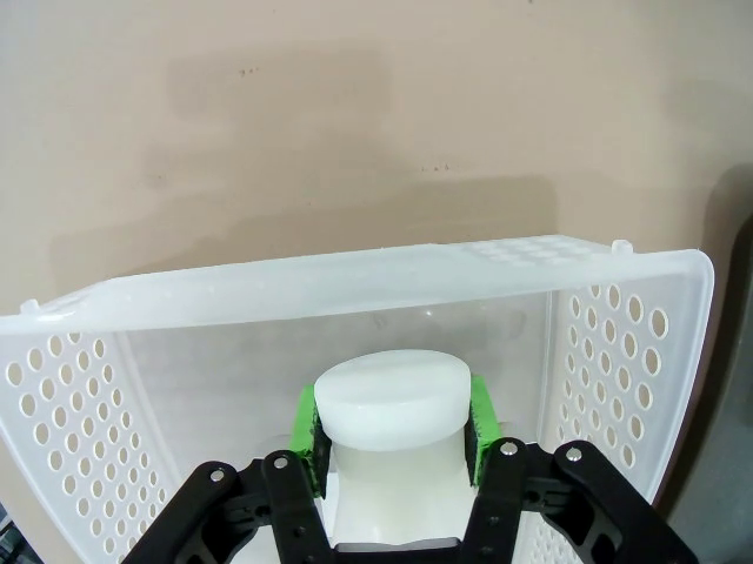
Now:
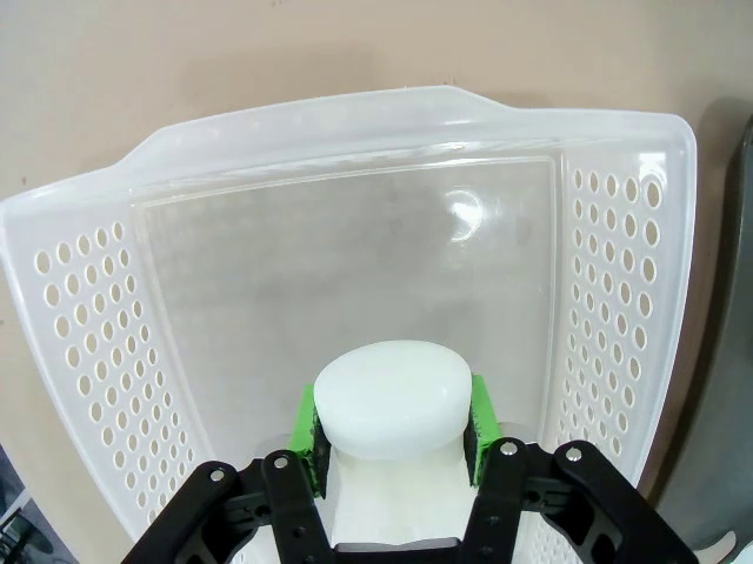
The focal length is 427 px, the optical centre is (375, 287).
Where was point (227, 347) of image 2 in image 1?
[210, 433]
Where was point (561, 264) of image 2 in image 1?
[554, 357]
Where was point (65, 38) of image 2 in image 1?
[27, 104]
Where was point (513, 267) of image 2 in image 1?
[504, 361]
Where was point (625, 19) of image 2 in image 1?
[638, 86]
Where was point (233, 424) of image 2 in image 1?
hidden
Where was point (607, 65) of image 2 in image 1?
[616, 141]
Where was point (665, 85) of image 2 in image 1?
[676, 159]
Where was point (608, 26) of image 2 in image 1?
[620, 95]
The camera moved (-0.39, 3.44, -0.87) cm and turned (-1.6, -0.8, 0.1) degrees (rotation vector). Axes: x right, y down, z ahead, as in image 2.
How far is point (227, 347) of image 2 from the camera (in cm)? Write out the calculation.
Match in image 1: (210, 433)
Lens distortion: too large to triangulate
Estimated depth ≈ 19.0 cm
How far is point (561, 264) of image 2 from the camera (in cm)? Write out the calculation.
Match in image 1: (554, 357)
Lens distortion: too large to triangulate
Estimated depth ≈ 17.6 cm
